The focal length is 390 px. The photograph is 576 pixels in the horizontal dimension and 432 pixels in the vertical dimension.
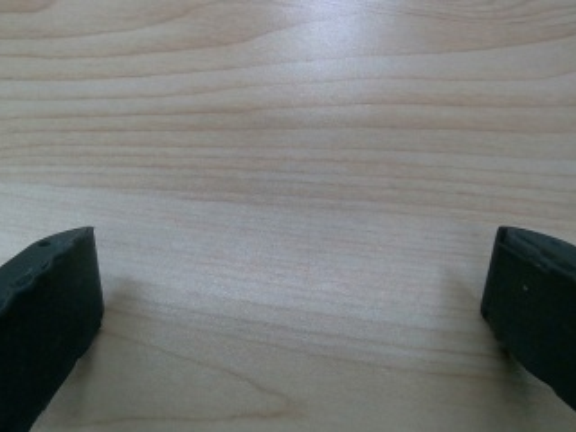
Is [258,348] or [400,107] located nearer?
[258,348]

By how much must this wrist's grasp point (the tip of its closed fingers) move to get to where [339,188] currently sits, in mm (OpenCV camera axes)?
(14, -14, 1)

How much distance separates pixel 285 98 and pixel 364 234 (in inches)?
2.06

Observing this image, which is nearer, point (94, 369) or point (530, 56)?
point (94, 369)

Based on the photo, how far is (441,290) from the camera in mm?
102

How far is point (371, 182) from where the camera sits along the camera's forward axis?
115mm

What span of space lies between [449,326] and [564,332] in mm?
31

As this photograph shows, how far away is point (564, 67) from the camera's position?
0.461ft

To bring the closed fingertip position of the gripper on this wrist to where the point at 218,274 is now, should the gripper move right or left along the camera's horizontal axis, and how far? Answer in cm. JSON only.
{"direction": "left", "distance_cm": 1.8}

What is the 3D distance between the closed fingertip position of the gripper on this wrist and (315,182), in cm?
1.8

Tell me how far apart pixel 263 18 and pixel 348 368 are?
0.122m

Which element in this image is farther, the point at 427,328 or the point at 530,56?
the point at 530,56

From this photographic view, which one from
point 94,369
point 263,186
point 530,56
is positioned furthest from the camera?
point 530,56

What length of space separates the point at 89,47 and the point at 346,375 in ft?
0.441

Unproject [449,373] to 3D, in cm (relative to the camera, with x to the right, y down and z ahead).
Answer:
(3.7, 3.6, 9.3)

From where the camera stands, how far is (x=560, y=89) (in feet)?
0.446

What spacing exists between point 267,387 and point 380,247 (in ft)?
0.150

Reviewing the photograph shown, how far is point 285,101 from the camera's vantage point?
12.7cm

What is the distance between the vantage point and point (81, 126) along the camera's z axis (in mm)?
118

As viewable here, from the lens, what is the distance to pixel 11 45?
0.432ft

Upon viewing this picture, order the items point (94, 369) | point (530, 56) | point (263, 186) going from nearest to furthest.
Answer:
point (94, 369) < point (263, 186) < point (530, 56)

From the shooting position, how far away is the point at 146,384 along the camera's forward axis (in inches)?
3.44

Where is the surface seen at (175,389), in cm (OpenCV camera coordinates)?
(-2.6, 4.0, 8.7)

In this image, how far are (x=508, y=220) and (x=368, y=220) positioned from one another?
0.128ft

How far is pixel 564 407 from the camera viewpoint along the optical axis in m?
0.092

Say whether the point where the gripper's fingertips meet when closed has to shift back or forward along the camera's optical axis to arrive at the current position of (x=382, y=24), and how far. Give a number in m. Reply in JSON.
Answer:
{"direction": "forward", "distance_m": 0.033}

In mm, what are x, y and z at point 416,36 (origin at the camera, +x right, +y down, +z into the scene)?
(46, -64, 144)
